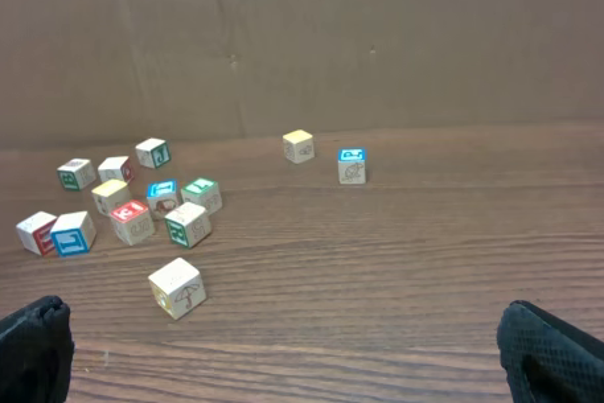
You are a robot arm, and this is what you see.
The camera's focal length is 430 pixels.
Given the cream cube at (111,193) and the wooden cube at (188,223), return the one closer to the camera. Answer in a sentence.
That's the wooden cube.

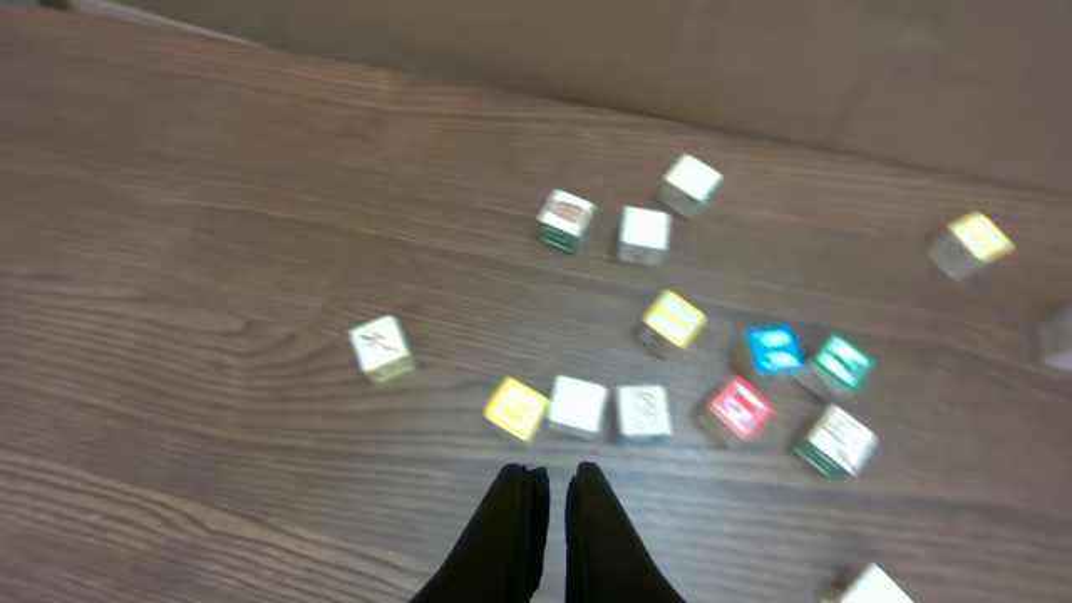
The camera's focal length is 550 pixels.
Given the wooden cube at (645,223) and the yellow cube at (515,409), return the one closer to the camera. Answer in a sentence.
That's the yellow cube.

